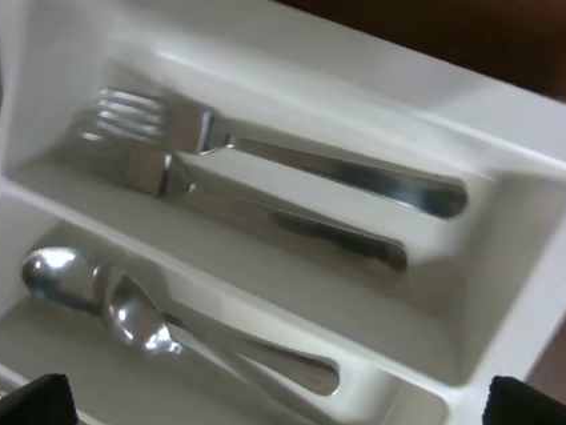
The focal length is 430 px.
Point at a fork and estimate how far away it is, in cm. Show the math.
Location: (179, 124)
Edge pixels: (96, 107), (467, 195)
Apparent size = sqrt((467 - 96)^2 + (195 - 107)^2) = 381 px
Real size ≈ 20.5 cm
Distance from the camera = focal length * real size / apparent size = 430 * 20.5 / 381 = 23.1 cm
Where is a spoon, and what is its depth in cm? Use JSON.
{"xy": [93, 287], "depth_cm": 26.3}
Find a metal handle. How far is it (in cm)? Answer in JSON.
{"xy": [430, 193], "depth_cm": 21.2}
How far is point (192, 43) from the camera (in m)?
0.216
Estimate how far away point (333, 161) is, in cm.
22.1
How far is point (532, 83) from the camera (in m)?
0.197
